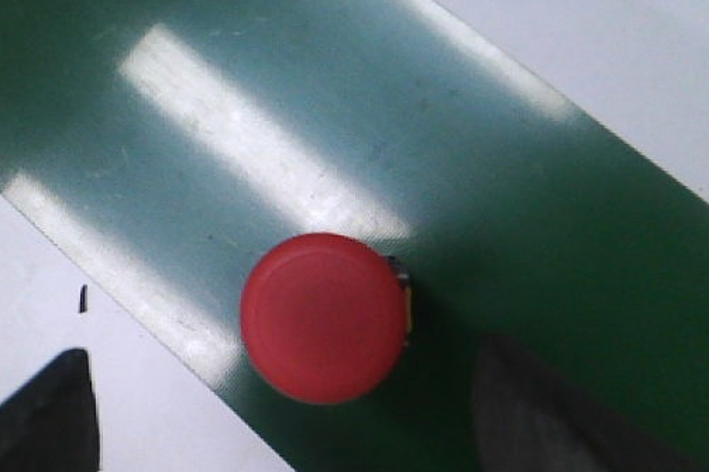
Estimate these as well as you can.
I need to point straight at the red button at <322, 310>. How much left/right, how much up/down? Report lengths in centimeters. Leave out the unit. Count left and up as positive.
-0.6, 0.5
how far ahead of the gripper tips is the red button at <322, 310> along its axis
Report lengths in centimeters. Leave out the unit.
2.0
